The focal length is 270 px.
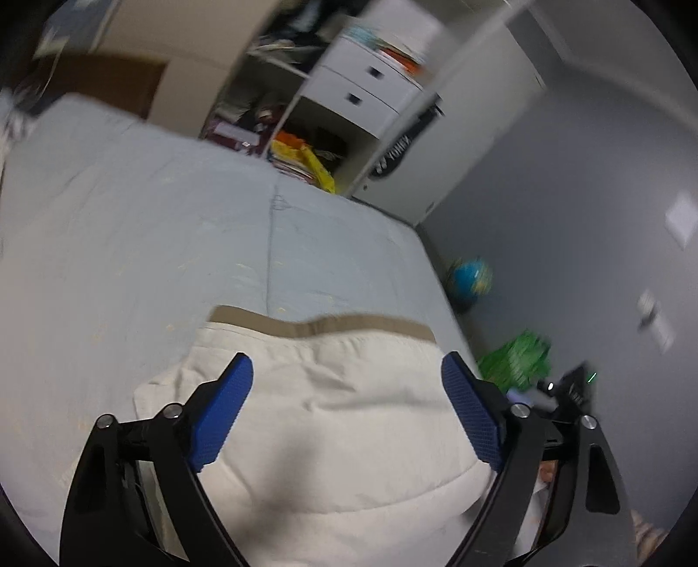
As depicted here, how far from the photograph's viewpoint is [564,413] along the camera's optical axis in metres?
0.256

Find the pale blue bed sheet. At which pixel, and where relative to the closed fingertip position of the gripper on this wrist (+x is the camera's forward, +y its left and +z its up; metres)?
[152, 227], offset (0.278, 0.376, 0.148)

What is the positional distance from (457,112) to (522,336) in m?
1.679

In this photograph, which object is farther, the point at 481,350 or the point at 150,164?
the point at 481,350

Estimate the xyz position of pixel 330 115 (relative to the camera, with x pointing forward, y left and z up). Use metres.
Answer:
(1.585, 0.123, 1.172)

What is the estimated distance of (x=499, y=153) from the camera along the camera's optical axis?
186.4 centimetres

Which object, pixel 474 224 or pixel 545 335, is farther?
pixel 474 224

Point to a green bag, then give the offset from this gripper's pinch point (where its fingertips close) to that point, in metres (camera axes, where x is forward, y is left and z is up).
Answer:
(514, 357), offset (1.133, -0.930, -0.368)

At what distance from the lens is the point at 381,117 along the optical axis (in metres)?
1.266

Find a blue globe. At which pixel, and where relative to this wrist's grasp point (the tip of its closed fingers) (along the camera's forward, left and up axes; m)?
(471, 279), offset (1.384, -0.741, 0.075)

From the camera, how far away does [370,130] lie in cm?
132.0

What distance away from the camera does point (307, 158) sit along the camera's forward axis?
143.4cm

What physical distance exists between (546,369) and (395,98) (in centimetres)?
170.7

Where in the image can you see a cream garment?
(340,418)

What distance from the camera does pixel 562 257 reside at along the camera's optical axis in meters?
1.316

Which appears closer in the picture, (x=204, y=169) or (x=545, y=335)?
(x=204, y=169)

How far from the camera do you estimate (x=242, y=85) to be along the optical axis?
47.38 inches

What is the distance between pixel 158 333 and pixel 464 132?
7.671 feet

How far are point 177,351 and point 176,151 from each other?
0.607 meters

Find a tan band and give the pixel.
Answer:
[331,325]

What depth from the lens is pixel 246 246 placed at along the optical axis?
0.532 metres

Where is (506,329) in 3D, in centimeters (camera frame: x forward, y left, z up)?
(155.7, -104.9, -29.0)
